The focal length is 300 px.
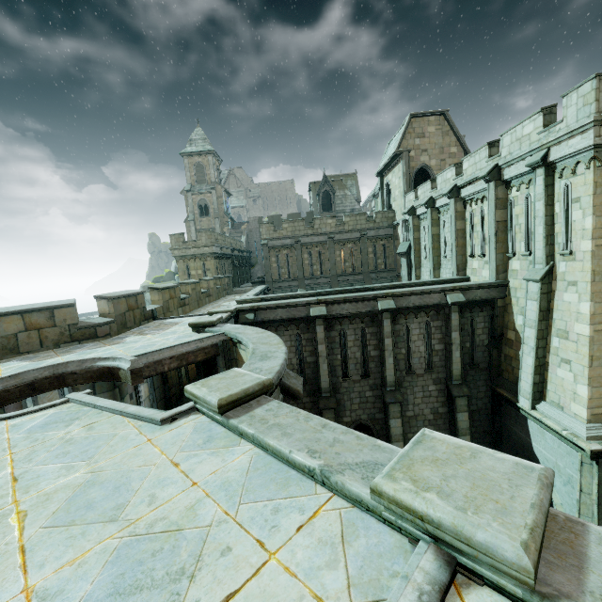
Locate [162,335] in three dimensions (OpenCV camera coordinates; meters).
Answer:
(-4.80, 1.19, 10.41)

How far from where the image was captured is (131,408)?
4527mm

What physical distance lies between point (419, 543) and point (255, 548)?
1160mm

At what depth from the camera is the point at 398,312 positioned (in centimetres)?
1473

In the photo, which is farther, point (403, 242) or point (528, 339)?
point (403, 242)

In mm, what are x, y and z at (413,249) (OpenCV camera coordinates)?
(9085, -4143, 24328)

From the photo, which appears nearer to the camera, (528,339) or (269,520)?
(269,520)

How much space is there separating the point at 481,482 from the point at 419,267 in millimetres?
24272

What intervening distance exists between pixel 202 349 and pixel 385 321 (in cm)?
882

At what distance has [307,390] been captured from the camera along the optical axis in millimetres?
15250

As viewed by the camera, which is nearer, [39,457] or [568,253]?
[39,457]

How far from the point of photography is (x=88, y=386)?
10.4 meters

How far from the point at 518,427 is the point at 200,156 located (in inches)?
2120

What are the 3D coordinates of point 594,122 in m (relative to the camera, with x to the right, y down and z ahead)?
(9.12, -5.53, 9.34)

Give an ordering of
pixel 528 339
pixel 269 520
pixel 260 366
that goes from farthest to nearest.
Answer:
pixel 528 339, pixel 260 366, pixel 269 520

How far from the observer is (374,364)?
15102 millimetres

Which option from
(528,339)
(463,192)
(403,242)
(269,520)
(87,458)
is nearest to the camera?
(269,520)

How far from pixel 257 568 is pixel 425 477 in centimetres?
133

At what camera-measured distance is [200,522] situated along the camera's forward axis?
2469mm

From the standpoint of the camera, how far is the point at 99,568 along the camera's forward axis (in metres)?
2.16

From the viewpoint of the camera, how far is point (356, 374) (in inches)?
597

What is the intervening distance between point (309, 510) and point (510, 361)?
15.4 m

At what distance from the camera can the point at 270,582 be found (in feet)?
6.39
